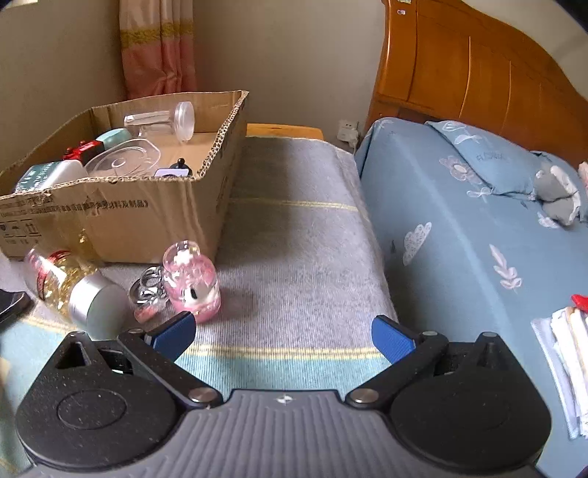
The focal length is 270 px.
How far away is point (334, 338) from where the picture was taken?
170 millimetres

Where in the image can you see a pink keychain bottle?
(193, 281)

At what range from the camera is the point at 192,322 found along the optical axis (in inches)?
5.02

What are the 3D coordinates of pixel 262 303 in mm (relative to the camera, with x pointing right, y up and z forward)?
(-15, -35, 185)

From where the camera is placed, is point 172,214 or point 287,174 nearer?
point 172,214

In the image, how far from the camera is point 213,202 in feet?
0.582

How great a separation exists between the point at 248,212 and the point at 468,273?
397mm

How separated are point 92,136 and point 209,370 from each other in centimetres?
38.9

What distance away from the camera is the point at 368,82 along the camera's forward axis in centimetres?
94.5

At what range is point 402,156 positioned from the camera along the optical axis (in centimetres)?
67.8

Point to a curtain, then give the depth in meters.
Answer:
[158,48], 0.579 meters

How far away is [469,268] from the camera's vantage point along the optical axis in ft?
1.321

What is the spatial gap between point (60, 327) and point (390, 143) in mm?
881

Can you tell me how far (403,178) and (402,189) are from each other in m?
0.032

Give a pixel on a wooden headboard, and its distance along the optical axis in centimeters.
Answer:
(478,77), 71.7 centimeters

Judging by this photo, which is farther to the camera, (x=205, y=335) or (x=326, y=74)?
(x=326, y=74)

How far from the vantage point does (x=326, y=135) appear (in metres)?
1.141

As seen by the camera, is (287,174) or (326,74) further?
(326,74)

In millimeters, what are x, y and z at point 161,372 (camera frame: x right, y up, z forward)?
(-32, -32, 62)

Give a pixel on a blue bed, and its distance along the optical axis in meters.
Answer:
[459,228], 0.453 meters

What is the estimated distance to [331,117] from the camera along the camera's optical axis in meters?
1.076
